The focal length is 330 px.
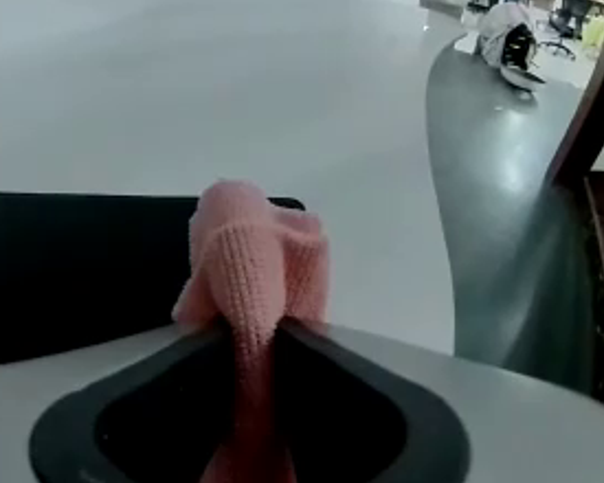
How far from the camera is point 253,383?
0.10 meters

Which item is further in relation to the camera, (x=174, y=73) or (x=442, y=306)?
(x=174, y=73)

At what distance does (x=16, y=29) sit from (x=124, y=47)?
0.593ft

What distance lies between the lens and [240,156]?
9.59 inches

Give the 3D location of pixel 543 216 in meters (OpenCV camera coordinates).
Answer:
(1.130, -0.065, 1.429)

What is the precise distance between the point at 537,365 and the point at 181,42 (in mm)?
1296

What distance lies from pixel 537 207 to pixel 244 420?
178.1cm

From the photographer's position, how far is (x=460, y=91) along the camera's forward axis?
2298 mm

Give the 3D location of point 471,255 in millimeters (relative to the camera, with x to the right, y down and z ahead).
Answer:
(648, 74, 1263)

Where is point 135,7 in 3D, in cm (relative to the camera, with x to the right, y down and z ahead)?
(-31.3, -43.3, 47.4)

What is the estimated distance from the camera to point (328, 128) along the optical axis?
11.12 inches

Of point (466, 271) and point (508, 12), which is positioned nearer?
point (466, 271)

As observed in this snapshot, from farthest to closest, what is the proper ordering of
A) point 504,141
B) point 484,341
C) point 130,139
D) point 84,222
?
point 504,141 → point 484,341 → point 130,139 → point 84,222

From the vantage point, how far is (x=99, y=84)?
30.3 cm

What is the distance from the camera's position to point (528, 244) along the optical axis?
4.308 feet

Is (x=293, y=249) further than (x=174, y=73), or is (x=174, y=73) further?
(x=174, y=73)

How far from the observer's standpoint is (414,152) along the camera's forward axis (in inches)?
10.63

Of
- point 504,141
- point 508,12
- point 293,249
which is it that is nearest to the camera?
point 293,249

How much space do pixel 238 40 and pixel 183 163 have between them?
12.08 inches

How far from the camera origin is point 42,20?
34.4 centimetres

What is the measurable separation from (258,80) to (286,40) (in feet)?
0.53

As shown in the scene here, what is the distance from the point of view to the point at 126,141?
0.24 m

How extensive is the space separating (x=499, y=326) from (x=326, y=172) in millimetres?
1112
